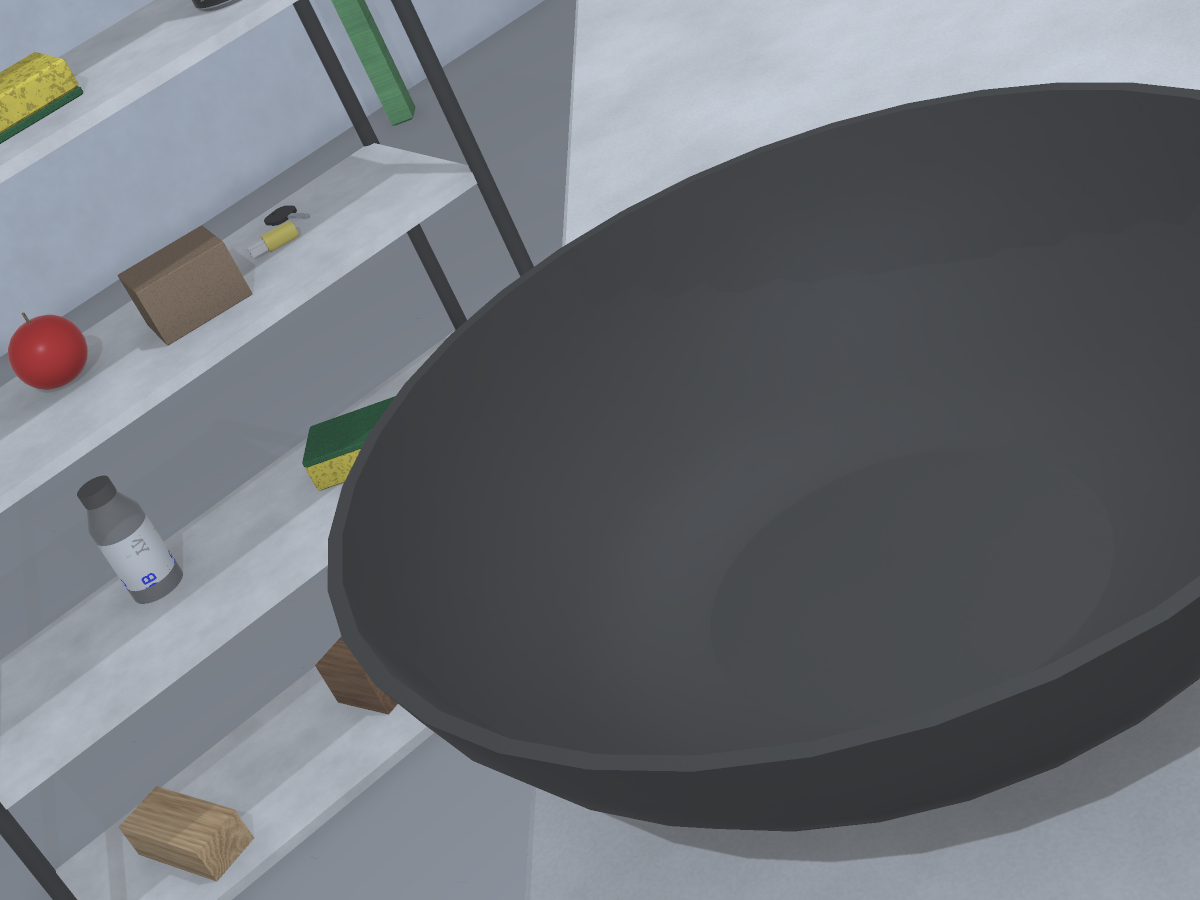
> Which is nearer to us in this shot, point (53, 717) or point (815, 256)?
Point (815, 256)
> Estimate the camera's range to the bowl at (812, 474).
~38.3 cm
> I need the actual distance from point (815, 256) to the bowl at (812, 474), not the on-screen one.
~5.2 cm
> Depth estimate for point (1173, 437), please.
~34.2 cm
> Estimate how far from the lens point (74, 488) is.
~231.7 cm
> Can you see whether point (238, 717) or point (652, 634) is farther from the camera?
Point (238, 717)
